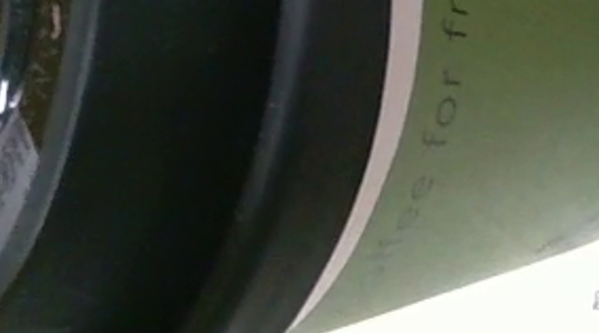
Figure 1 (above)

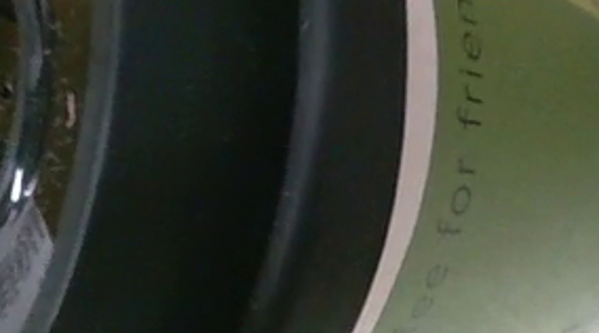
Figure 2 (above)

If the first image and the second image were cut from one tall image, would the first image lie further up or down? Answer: down
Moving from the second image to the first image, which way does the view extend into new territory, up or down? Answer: down
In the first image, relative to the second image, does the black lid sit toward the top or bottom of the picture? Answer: top
